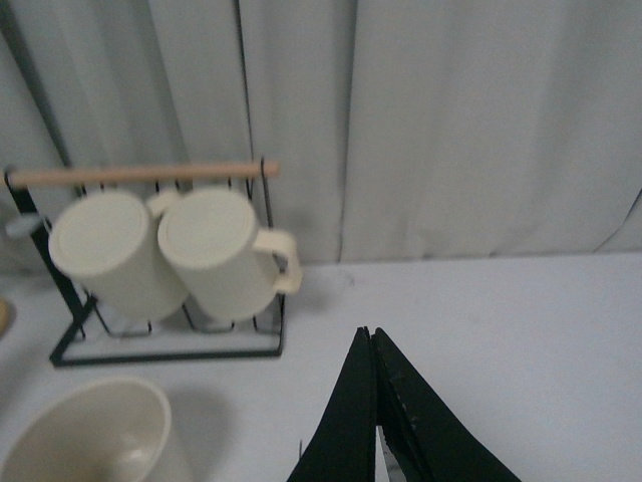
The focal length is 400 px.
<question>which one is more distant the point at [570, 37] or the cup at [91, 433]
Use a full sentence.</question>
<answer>Between the point at [570, 37] and the cup at [91, 433], the more distant from the lens is the point at [570, 37].</answer>
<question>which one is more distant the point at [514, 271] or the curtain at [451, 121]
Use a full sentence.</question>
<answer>Between the point at [514, 271] and the curtain at [451, 121], the more distant from the lens is the point at [514, 271].</answer>
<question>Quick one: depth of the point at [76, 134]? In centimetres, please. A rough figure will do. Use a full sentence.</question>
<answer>The estimated depth of the point at [76, 134] from the camera is 39 centimetres.</answer>
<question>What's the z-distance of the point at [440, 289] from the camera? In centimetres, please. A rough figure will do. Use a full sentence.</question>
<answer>From where the picture was taken, the point at [440, 289] is about 48 centimetres away.</answer>
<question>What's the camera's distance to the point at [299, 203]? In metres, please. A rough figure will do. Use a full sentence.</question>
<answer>Looking through the camera, the point at [299, 203] is about 0.44 metres away.</answer>
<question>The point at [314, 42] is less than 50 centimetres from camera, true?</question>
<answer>Yep.</answer>
